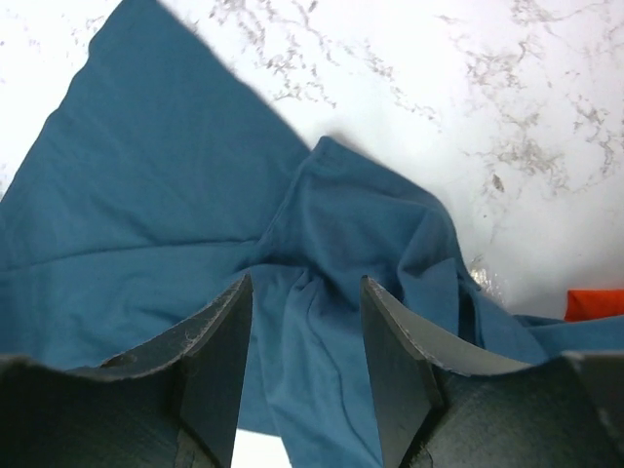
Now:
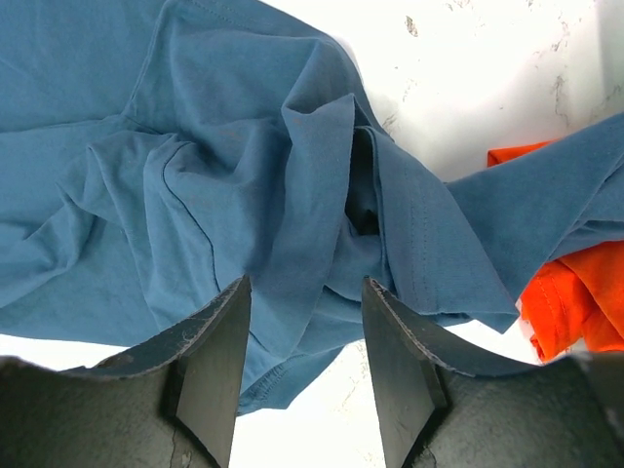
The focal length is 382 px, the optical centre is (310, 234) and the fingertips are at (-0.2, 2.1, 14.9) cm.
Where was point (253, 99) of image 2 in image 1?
[371, 247]
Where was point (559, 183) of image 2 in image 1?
out of view
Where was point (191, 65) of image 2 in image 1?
[320, 212]
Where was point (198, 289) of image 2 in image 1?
[320, 400]
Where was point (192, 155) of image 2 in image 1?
[325, 295]
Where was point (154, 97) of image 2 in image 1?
[286, 232]
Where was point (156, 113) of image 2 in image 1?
[286, 243]
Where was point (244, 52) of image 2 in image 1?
[365, 208]
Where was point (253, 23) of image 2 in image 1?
[371, 181]
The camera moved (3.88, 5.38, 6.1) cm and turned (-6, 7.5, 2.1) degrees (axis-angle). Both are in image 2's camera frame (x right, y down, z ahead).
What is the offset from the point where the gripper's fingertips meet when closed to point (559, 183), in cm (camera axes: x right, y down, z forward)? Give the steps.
Match in image 1: out of view, so can't triangulate
Depth: about 15.4 cm
Right of the camera: about 10.2 cm
Down from the camera: about -2.1 cm
From the fingertips = (right, down, depth) - fingertips = (10.2, -2.1, 15.4) - (-0.2, 2.1, 14.9) = (10.4, -4.2, 0.5) cm
Between the fingers? no
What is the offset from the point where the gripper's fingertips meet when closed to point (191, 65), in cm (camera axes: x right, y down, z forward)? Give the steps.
Match in image 1: (320, 212)
Lens distortion: small
Corrected for the turn = (320, 212) rotated by (6, -7.5, -2.1) degrees = (268, 172)
Shift in y = 172 - 65 = 107 px
Pixels from centre = 172 - 234 = -62 px
Depth = (focal length * move down - pixels from centre * move ahead) / shift = (382 * 5.38 - (-62) * 6.1) / 107 = (2055.16 - (-378.2)) / 107 = 2433.36 / 107 = 22.7 cm
Right of the camera = (x - centre x) * depth / focal length = (191 - 310) * 22.7 / 382 = -7.1 cm
Down from the camera = (y - centre y) * depth / focal length = (65 - 234) * 22.7 / 382 = -10.0 cm
From the fingertips = (right, down, depth) - fingertips = (-7.1, -10.0, 22.7) - (-0.2, 2.1, 14.9) = (-6.9, -12.1, 7.8) cm
Between the fingers? no
